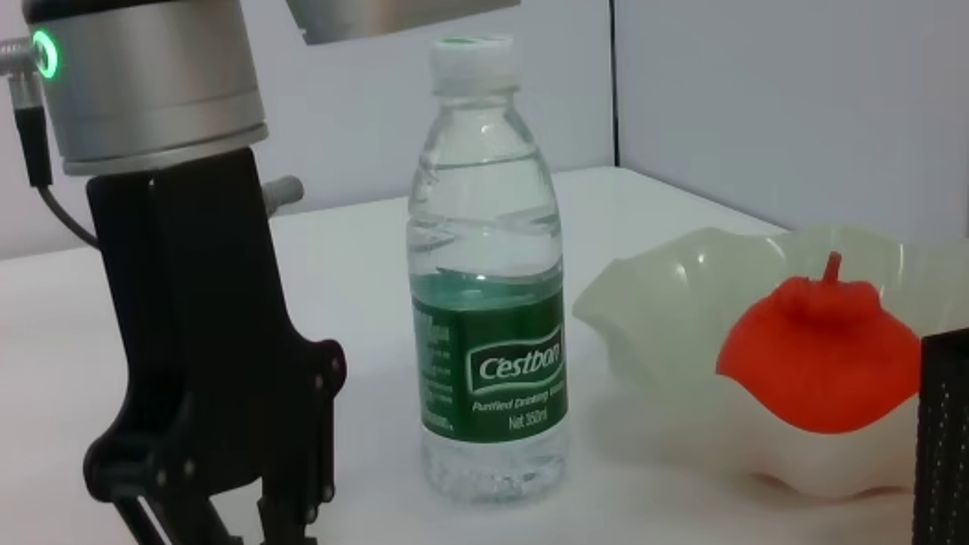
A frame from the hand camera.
Set the gripper width for the bottle near (488, 316): how wide is it, in cm? Round it. Tell me briefly. The bottle near (488, 316) measures 6 cm across.
Please tell me how long the bottle near (488, 316) is. Give it in cm. Round it. Tell me briefly. Along its longest axis, the bottle near (488, 316) measures 17 cm.
Work out how far the bottle near (488, 316) is from the camera's viewpoint. Give it in cm. Round it. Tell me briefly. Looking through the camera, the bottle near (488, 316) is about 41 cm away.
what's the real distance the tabletop near (63, 508) to the bottle near (488, 316)
Give it in cm. Round it. Tell me briefly. Measured point to point, the tabletop near (63, 508) and the bottle near (488, 316) are 19 cm apart.
